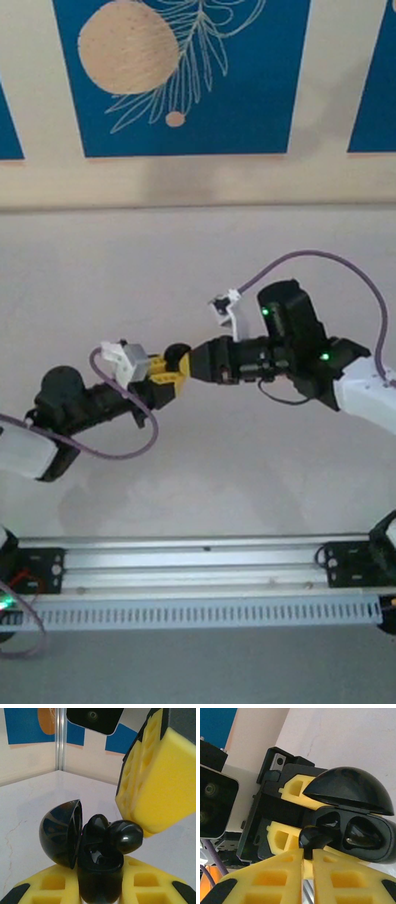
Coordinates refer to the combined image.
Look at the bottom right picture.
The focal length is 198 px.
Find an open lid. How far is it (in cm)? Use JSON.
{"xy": [352, 787], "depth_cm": 8.4}
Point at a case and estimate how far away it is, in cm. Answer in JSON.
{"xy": [390, 843], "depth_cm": 8.0}
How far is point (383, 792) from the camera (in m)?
0.083
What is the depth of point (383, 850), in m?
0.081
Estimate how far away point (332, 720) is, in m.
0.410
